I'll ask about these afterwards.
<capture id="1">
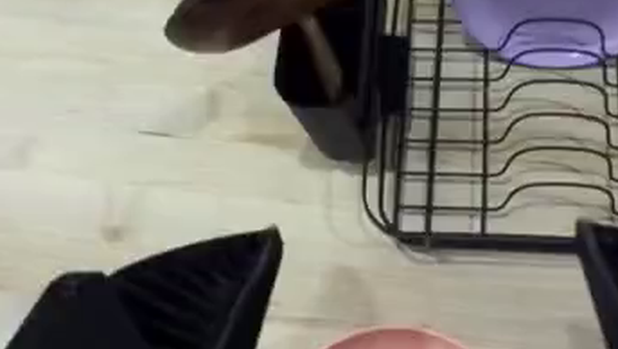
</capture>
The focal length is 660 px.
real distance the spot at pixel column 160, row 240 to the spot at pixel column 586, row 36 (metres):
0.364
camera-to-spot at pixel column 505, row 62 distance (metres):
0.526
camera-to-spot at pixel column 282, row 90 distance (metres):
0.411
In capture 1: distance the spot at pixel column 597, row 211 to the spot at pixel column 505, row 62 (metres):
0.144
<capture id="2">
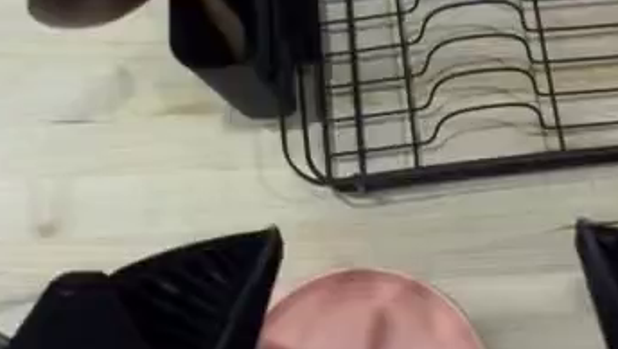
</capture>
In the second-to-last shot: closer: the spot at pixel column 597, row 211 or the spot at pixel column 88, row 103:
spot at pixel column 597, row 211
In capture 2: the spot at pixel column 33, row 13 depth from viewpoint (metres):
0.315
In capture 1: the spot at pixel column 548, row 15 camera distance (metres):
0.490
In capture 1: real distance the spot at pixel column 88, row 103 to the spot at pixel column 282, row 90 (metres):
0.224
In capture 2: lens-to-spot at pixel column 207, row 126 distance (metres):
0.524
